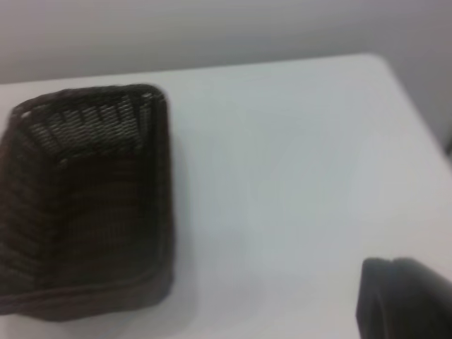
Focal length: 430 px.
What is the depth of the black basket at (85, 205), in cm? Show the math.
Actual size ≈ 26.5 cm
Edge pixels: (87, 87), (87, 316)
Apparent size = 316 − 87 = 229 px
Depth = focal length × actual size / apparent size = 430 × 26.5 / 229 = 49.8 cm
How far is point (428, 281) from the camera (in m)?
0.109
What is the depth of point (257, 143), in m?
0.581
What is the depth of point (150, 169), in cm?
55.0
